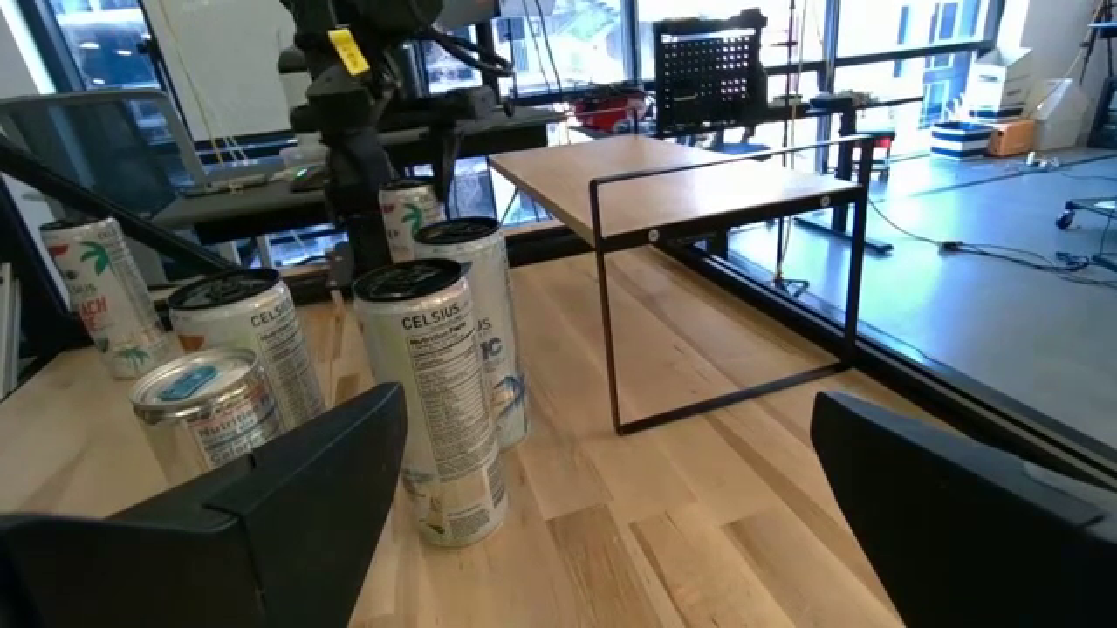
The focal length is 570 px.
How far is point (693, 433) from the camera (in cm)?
39.7
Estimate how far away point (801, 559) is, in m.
0.292
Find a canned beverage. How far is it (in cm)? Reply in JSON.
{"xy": [110, 299], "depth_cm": 52.3}
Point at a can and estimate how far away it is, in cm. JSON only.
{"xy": [416, 321], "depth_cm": 26.1}
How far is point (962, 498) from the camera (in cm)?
7.5
